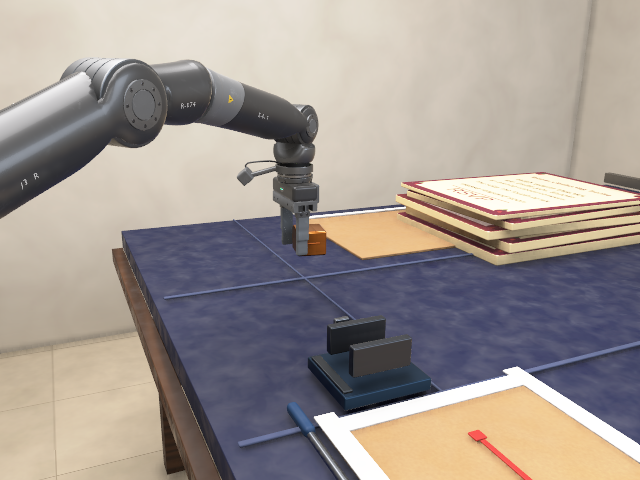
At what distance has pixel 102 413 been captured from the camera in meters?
2.109

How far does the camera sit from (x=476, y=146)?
10.798 ft

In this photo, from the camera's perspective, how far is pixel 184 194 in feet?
8.798

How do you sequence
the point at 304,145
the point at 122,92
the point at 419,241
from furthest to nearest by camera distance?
the point at 419,241 → the point at 304,145 → the point at 122,92

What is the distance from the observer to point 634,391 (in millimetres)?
868

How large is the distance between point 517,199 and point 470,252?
213 mm

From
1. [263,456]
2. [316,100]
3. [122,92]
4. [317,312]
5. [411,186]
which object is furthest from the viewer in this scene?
[316,100]

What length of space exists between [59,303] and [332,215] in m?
1.454

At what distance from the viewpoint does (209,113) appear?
81.6cm

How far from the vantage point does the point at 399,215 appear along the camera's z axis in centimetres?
178.9

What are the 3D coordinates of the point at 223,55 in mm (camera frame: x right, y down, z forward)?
(-426, -815, 2590)

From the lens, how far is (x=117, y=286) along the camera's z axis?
266.6cm

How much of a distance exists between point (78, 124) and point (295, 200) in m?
0.467

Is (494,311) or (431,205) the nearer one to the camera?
(494,311)

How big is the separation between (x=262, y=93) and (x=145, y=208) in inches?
72.52

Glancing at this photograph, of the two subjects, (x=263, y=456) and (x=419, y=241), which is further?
(x=419, y=241)

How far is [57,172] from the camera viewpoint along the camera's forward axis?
24.33 inches

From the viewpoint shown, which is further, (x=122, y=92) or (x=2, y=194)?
(x=122, y=92)

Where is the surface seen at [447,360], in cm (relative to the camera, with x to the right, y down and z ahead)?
(20.7, 19.6, 95.3)

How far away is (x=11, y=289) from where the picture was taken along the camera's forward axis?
2484mm

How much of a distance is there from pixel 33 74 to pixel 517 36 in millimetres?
2430

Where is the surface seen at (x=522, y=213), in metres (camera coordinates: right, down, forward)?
(0.493, -0.065, 1.427)

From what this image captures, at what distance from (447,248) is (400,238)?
0.438 feet
